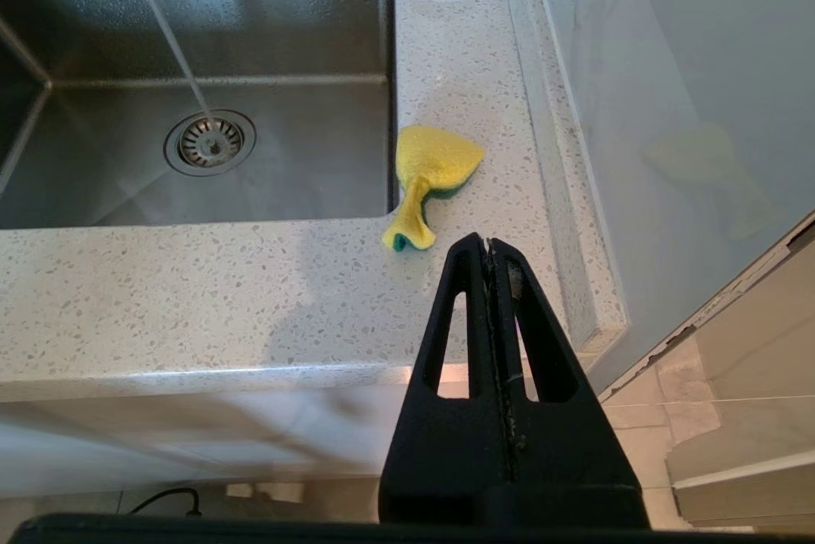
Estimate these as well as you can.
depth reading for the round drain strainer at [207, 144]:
62 cm
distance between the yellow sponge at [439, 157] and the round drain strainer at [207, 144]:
45 cm
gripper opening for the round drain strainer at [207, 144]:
11 cm
